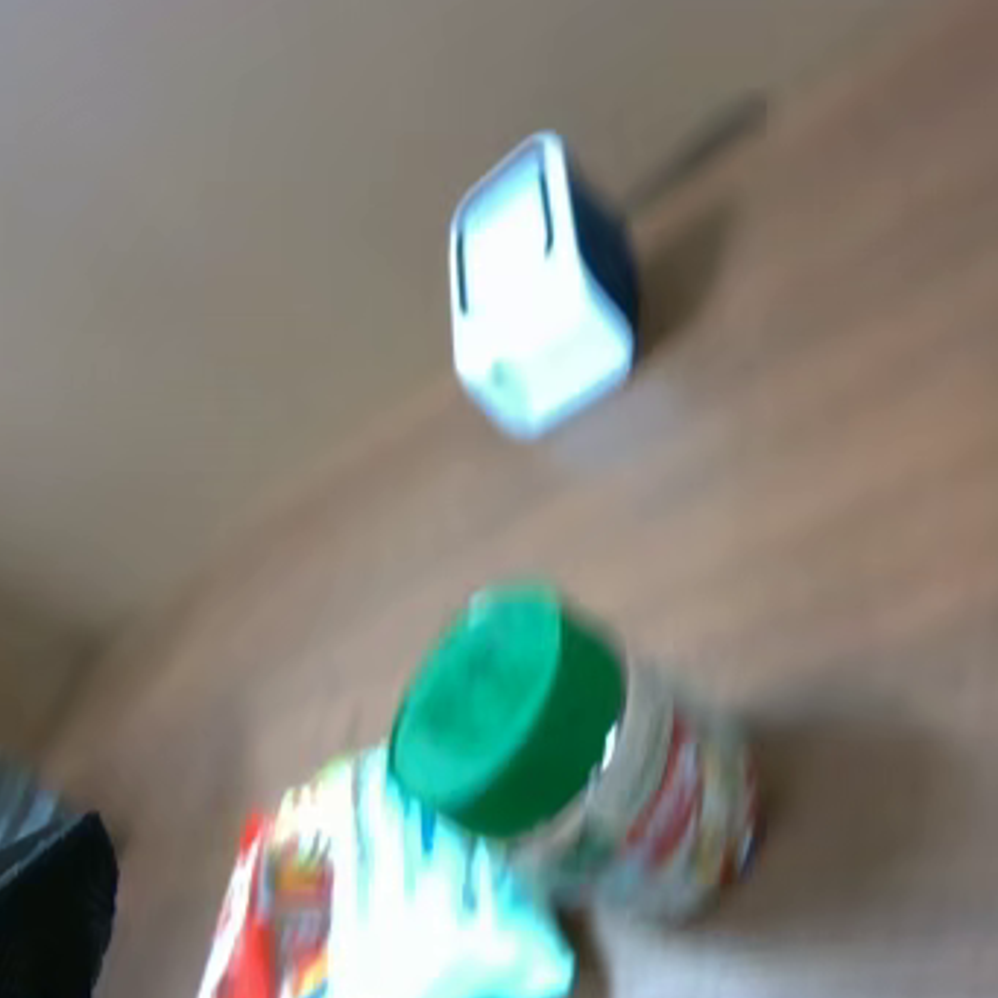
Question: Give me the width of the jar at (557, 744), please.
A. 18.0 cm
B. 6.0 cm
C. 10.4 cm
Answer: B

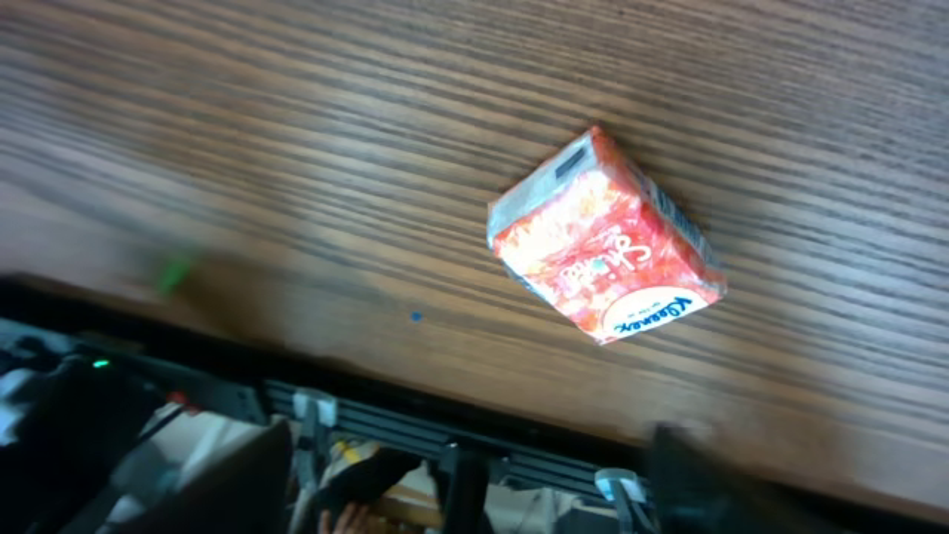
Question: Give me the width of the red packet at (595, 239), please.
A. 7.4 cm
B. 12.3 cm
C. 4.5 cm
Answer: A

